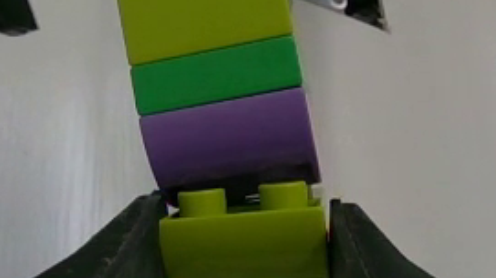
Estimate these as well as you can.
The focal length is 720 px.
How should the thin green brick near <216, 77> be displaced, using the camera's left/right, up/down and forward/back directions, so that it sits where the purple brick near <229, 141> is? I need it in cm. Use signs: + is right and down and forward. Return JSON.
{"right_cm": 0.2, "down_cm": 1.2, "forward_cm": 0.2}

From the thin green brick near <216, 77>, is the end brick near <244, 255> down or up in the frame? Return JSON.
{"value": "down"}

